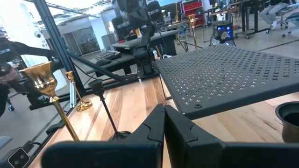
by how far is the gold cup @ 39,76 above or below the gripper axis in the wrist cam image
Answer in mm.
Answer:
7mm up
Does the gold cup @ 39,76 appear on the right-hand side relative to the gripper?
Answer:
No
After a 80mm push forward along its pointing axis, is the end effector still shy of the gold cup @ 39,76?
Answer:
No
